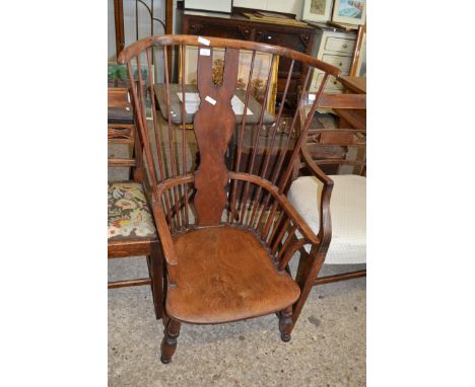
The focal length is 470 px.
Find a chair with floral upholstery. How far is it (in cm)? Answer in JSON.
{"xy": [130, 202], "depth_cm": 166.8}
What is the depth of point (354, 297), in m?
2.019
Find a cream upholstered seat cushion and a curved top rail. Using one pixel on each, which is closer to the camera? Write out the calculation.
Cream upholstered seat cushion: pixel (339, 215), depth: about 177.9 cm
Curved top rail: pixel (221, 43), depth: about 143.0 cm
Compare the depths: 143.0 < 177.9
Answer: curved top rail
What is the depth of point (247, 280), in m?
1.521
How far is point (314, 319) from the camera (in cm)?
189.1
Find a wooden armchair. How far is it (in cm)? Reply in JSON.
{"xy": [219, 197], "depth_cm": 167.8}
